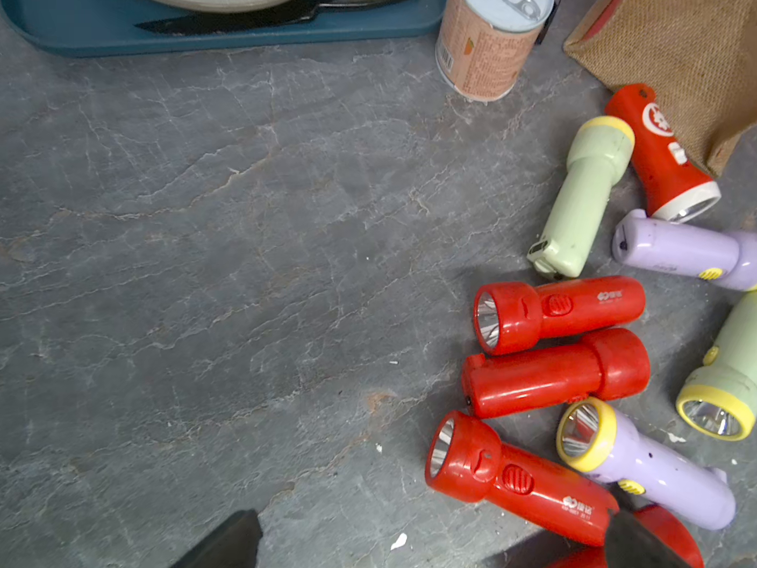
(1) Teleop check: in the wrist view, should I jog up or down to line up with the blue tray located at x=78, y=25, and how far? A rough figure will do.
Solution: I'd say 0.14 m up.
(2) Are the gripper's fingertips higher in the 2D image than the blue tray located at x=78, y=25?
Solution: No.
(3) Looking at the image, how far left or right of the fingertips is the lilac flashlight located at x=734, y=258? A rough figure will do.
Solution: About 0.24 m right, I think.
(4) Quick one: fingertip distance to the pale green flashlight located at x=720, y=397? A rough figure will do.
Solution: About 0.25 m straight-line.
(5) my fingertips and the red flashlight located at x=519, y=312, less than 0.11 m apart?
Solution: no
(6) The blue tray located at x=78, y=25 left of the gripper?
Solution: yes
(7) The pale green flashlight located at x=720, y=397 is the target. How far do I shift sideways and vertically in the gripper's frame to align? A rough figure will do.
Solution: You'd move 0.20 m right and 0.07 m down.
